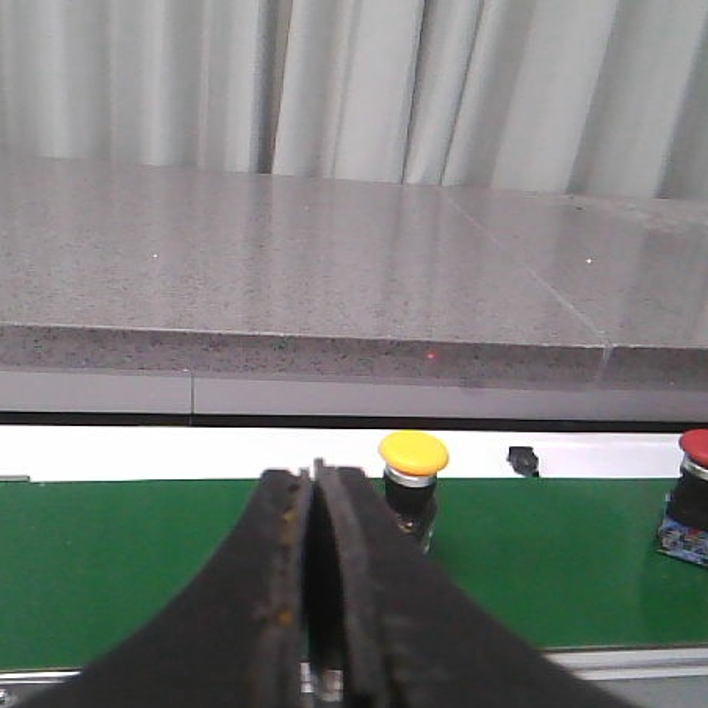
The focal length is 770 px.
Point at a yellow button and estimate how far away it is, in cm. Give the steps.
Location: (412, 453)
Edge pixels: (381, 453), (447, 453)
Size in the image = 447 - 381 = 66 px
Actual size: about 3.7 cm
Distance from the camera = focal length * actual size / size in the image = 770 * 3.7 / 66 = 43.2 cm
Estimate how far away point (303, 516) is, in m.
0.103
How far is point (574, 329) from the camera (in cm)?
72.8
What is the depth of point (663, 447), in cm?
72.4
